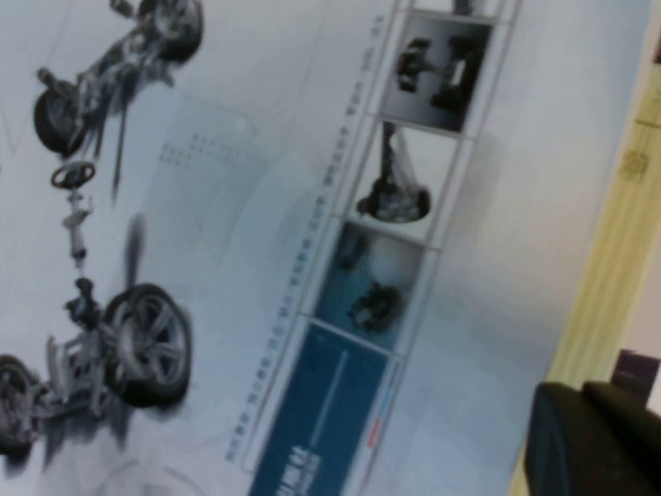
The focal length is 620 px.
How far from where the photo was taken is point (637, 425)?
88mm

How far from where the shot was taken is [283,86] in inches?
7.23

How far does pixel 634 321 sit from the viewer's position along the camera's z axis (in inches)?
8.89

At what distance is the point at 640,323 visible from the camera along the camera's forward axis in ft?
0.738

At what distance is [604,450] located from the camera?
8.5 cm

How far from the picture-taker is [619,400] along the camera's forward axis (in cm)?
9.5

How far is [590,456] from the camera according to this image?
0.084 m
